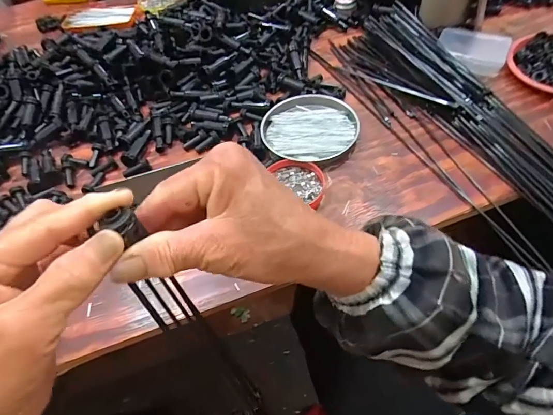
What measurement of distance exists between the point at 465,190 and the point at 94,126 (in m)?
0.536

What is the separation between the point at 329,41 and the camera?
0.675m

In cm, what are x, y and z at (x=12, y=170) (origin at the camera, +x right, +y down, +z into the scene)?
(-39.0, -5.5, 55.1)

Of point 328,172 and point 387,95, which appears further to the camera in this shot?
point 387,95

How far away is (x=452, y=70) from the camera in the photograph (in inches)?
21.40

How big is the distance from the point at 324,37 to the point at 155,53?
301 mm

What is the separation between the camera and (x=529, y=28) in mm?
656

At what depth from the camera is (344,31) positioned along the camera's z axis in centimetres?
69.4

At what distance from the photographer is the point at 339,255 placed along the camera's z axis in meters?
0.206

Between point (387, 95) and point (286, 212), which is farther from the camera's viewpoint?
point (387, 95)

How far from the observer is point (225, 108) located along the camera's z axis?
572 millimetres

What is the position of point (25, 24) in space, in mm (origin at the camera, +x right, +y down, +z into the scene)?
(-564, -410, 836)

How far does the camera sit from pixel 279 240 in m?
0.193

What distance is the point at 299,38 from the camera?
26.16 inches

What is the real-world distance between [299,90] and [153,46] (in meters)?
0.273

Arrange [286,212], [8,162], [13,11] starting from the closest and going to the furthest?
1. [286,212]
2. [8,162]
3. [13,11]

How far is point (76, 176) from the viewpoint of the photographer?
530 mm

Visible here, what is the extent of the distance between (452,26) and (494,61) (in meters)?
0.106

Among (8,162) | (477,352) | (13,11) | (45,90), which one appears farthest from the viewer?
(13,11)

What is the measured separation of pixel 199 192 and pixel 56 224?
0.241ft

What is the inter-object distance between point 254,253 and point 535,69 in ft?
1.910

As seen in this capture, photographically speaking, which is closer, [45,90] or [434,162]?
[434,162]

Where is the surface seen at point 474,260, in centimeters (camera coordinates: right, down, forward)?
(13.2, 3.5, 24.9)
